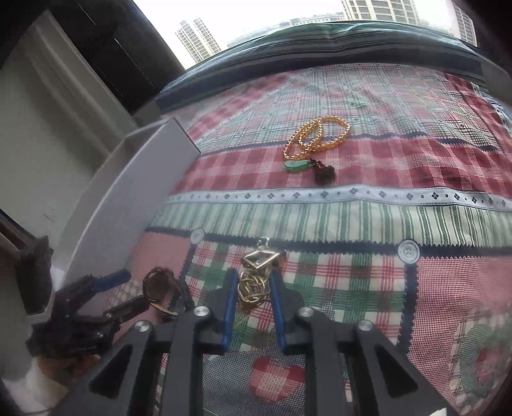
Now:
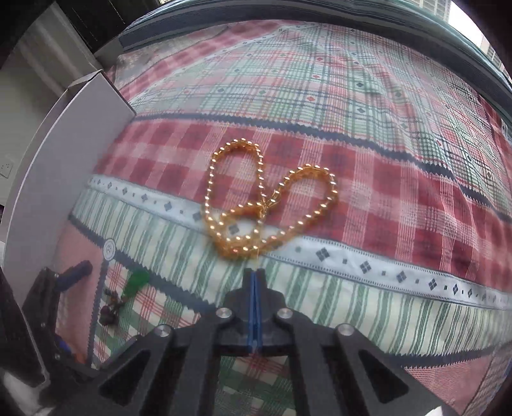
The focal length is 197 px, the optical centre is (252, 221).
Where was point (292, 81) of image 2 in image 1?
[309, 114]
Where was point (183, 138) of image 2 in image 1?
[248, 158]
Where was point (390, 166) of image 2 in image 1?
[381, 143]
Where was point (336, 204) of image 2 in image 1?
[353, 167]
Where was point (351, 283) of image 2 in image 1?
[376, 203]
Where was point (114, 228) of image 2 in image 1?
[201, 220]
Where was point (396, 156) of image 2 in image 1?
[384, 137]
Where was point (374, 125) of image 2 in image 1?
[366, 125]
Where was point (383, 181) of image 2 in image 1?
[379, 151]
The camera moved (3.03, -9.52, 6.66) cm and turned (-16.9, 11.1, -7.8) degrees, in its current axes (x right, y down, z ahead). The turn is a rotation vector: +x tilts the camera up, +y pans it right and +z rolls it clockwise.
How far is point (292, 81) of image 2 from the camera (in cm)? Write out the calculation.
Same point in image 1: (309, 114)
Lens distortion: too large to triangulate
Depth ~ 18.2 cm
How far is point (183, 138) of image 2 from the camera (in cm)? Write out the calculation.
Same point in image 1: (248, 158)
Lens distortion: too large to triangulate
Depth ~ 18.2 cm
